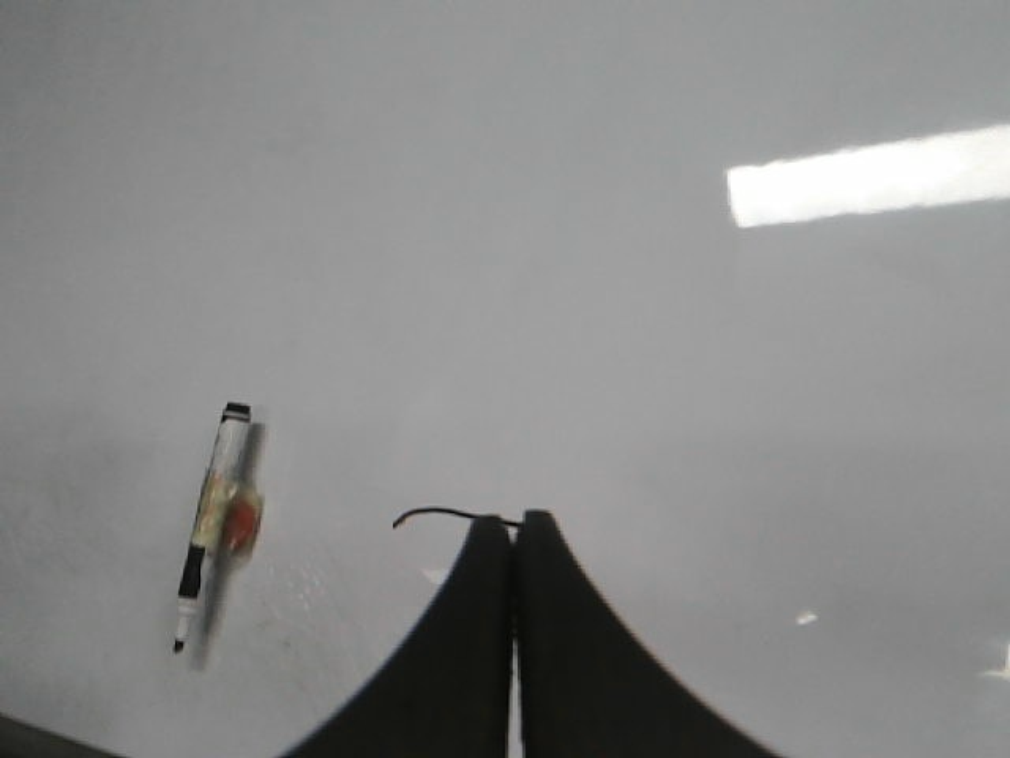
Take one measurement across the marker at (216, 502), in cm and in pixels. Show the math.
True size ≈ 13.5 cm
Endpoints: (176, 653), (243, 404)
Apparent size = √((243 - 176)² + (653 - 404)²) = 258 px
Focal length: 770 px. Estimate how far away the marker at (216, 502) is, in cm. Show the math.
Depth = focal length · true size / apparent size = 770 · 13.5 / 258 = 40.3 cm
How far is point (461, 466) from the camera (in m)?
0.385
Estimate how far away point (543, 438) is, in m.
0.368
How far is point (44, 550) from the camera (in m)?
0.508
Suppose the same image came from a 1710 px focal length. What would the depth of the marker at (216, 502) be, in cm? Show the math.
Depth = focal length · true size / apparent size = 1710 · 13.5 / 258 = 89.5 cm
